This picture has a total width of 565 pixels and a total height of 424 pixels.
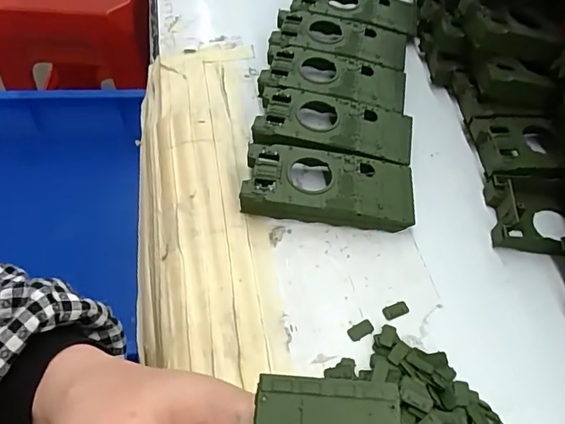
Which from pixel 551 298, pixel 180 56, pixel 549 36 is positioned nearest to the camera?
pixel 551 298

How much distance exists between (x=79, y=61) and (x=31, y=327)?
81.4cm

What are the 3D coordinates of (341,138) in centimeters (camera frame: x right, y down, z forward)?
(3.9, -4.8, 31.9)

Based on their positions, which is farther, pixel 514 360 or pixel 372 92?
pixel 372 92

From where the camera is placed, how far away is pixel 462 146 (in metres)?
0.34

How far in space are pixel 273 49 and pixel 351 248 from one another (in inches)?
6.63

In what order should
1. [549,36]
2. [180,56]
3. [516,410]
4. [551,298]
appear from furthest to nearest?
[180,56], [549,36], [551,298], [516,410]

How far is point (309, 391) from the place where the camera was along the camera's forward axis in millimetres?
156

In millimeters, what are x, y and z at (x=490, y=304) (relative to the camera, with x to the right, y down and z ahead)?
(118, 53, 277)

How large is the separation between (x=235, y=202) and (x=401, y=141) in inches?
4.72

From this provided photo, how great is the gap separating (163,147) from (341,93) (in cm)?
12.9

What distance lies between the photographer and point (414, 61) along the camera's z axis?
388 millimetres

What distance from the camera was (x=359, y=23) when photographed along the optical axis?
0.39 m

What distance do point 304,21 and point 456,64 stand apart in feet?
0.40

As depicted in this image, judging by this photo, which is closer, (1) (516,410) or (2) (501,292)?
(1) (516,410)

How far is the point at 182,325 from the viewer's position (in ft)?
0.84

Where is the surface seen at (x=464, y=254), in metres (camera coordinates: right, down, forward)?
(0.110, 0.026, 0.294)

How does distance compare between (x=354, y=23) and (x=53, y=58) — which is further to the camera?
(x=53, y=58)

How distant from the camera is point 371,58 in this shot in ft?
1.22

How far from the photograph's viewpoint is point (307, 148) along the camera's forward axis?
0.31 metres

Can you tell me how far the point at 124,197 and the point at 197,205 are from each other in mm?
434

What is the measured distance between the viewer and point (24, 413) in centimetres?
21.6

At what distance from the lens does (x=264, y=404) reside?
0.15 m
